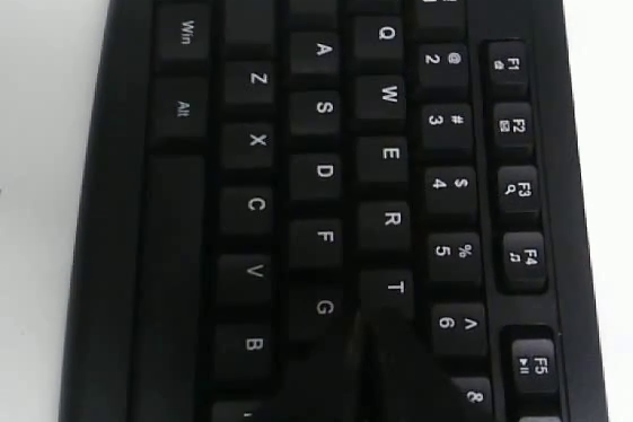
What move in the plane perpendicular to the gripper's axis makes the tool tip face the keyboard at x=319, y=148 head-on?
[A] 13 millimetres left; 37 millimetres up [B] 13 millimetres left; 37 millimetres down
[A] 13 millimetres left; 37 millimetres up
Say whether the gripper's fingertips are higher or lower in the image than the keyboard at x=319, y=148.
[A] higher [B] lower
[B] lower
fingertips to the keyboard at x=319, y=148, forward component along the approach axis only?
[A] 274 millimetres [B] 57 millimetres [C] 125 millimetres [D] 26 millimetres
[B] 57 millimetres
